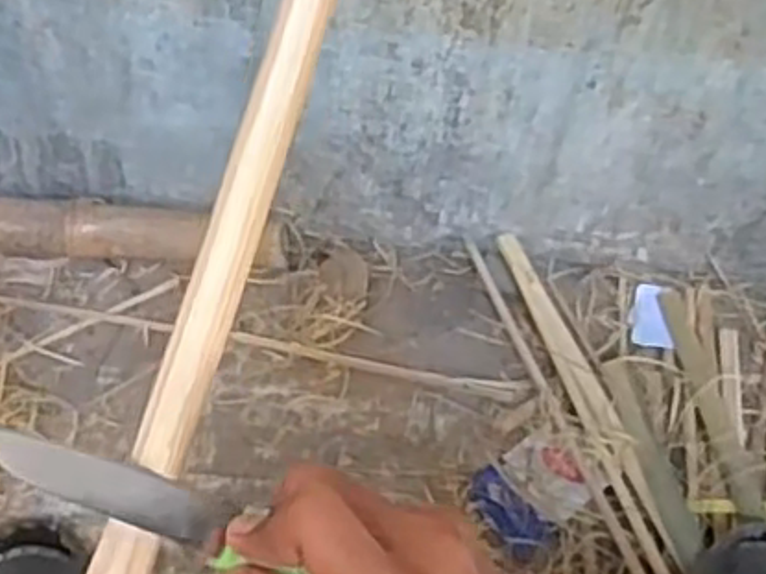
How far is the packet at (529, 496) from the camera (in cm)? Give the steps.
Edges: (487, 531), (577, 458)
Real size: about 11.6 cm
Size in the image = sqrt((577 - 487)^2 + (531 - 458)^2) = 116 px
Focal length: about 1040 px
Distance from the camera = focal length * real size / size in the image = 1040 * 11.6 / 116 = 104.0 cm
